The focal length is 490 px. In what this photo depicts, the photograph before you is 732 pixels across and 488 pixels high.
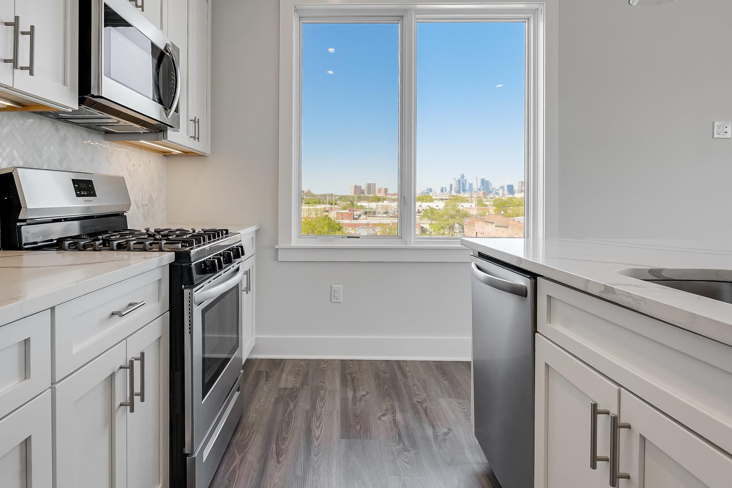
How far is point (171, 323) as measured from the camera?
4.94 ft

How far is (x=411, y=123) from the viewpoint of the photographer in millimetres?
3223

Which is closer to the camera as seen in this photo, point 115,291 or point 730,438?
point 730,438

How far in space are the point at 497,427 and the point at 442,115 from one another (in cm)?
216

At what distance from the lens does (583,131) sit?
322 centimetres

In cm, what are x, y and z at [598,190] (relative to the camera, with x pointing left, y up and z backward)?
(-148, 35, -326)

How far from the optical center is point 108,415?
1.15 m

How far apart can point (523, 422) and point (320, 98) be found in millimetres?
2407

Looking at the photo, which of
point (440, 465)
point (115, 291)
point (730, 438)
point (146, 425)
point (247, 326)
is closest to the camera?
point (730, 438)

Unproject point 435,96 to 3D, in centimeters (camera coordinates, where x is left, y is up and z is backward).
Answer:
(-45, 100, -327)

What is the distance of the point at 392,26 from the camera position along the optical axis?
3.20 m

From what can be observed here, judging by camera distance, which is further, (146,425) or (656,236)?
(656,236)

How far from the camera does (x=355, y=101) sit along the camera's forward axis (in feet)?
10.6

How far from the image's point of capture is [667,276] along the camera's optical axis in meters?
1.24

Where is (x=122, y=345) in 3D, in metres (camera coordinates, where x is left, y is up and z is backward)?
(0.62, -0.26, -1.20)

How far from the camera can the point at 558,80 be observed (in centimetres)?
318

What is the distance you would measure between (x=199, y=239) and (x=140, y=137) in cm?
78

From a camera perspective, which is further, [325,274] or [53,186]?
[325,274]

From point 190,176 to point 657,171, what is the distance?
301 cm

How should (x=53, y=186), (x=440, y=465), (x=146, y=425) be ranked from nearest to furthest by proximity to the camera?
(x=146, y=425) → (x=53, y=186) → (x=440, y=465)

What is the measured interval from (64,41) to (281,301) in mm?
2093

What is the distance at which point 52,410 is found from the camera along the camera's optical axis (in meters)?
0.91

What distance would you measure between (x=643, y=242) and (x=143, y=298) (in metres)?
1.79
